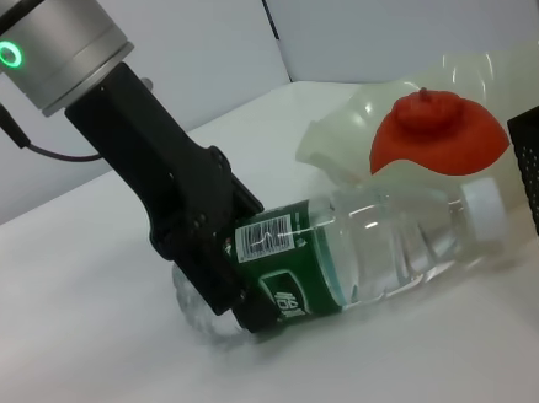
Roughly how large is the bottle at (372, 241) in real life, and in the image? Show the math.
True span ≈ 13.4 cm
Edge pixels: (244, 278), (502, 205)
Span in the image = √((502 - 244)² + (278 - 205)²) = 268 px
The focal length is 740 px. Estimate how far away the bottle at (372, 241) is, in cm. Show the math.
Distance from the camera = focal length · true span / span in the image = 740 · 13.4 / 268 = 37.0 cm
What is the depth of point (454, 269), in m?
0.406
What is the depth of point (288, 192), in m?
0.597
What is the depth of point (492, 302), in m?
0.367
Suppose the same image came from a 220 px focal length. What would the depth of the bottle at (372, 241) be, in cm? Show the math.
Distance from the camera = focal length · true span / span in the image = 220 · 13.4 / 268 = 11.0 cm
